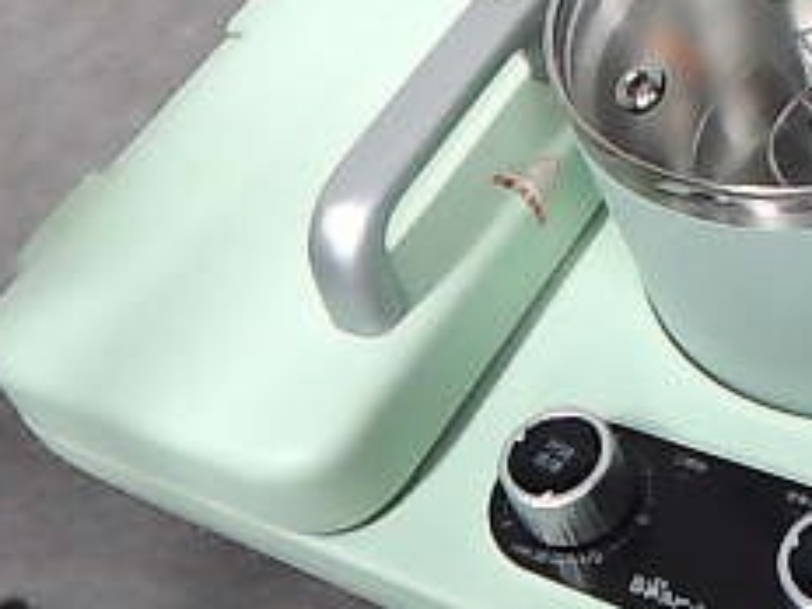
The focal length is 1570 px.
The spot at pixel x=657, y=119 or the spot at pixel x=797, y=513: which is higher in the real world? spot at pixel x=657, y=119
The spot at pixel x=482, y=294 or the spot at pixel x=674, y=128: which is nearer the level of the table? spot at pixel x=482, y=294
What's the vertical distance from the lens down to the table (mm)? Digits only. 402
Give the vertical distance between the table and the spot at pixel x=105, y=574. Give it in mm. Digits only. 0
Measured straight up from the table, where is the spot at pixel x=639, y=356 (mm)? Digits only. 54
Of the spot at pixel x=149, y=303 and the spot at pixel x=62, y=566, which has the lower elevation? spot at pixel x=62, y=566
